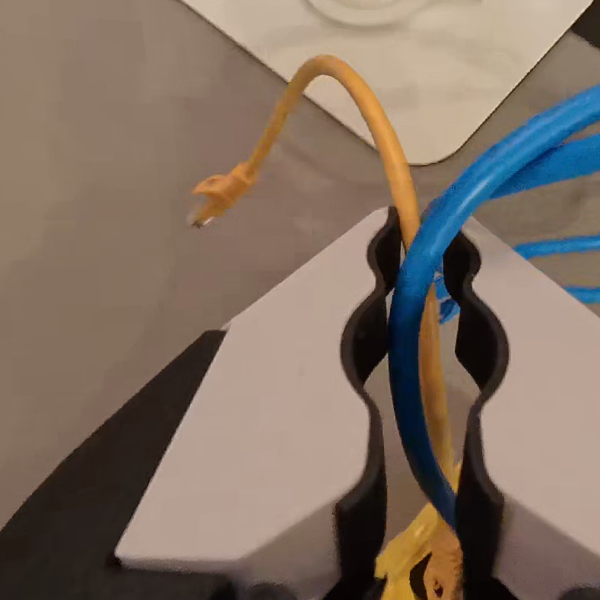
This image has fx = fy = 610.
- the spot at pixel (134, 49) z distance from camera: 38 cm
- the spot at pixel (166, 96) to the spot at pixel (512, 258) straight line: 30 cm
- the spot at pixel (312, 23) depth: 35 cm
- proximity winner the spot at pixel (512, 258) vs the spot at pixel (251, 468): The spot at pixel (251, 468)
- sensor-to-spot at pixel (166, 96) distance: 36 cm
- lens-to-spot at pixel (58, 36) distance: 39 cm
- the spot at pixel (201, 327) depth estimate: 32 cm
